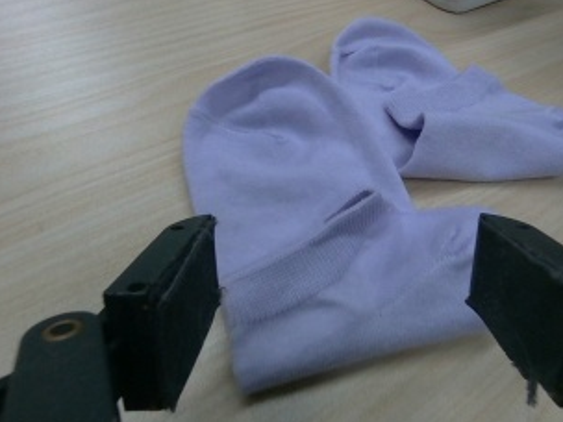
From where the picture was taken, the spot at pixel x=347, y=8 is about 257mm away.
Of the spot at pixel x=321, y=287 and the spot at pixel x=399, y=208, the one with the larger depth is the spot at pixel x=399, y=208.
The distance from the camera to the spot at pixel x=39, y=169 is 162mm.
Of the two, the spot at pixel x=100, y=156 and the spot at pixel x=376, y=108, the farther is the spot at pixel x=376, y=108.
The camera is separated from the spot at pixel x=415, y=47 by 217mm.
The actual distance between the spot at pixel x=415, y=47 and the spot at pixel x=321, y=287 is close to 158mm.
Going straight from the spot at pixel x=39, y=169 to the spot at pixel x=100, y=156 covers 22mm.
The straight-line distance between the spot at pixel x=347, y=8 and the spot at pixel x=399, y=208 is 161mm.
